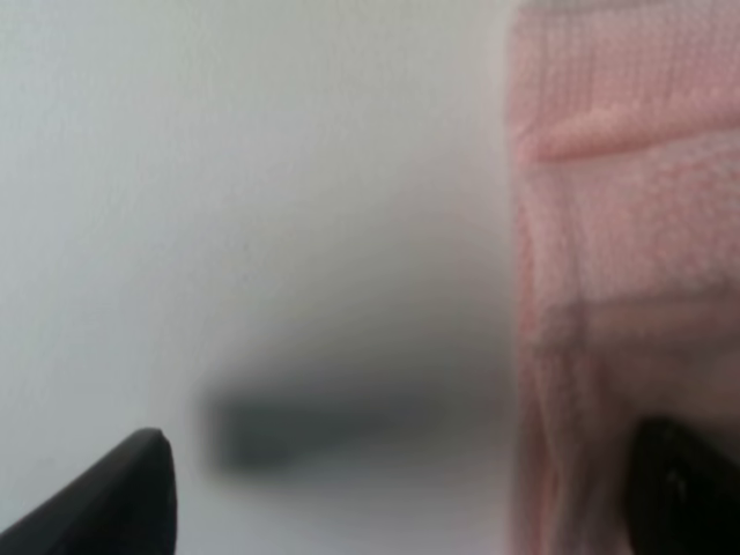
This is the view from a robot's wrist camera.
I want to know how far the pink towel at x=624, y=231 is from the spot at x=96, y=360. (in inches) 3.5
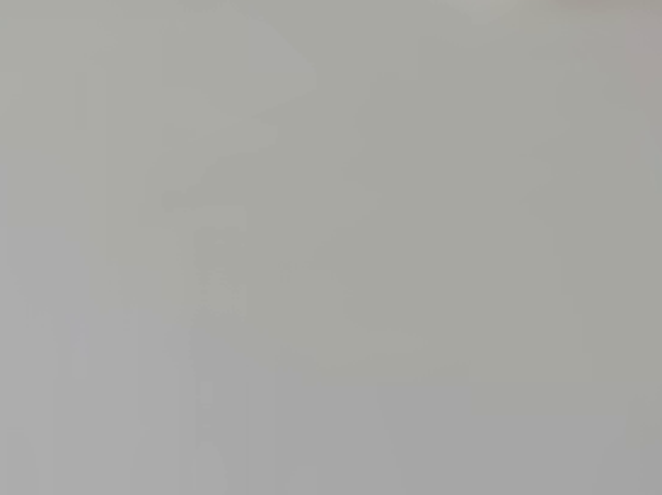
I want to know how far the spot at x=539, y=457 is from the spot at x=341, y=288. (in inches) 3.1
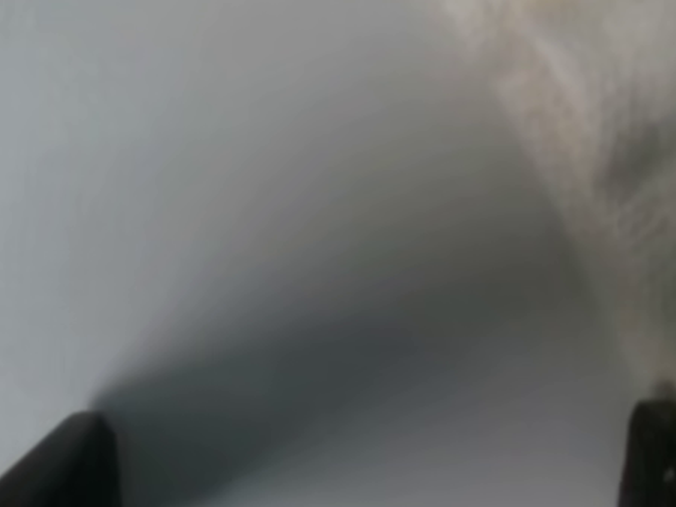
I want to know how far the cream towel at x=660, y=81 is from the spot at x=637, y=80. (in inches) 0.1
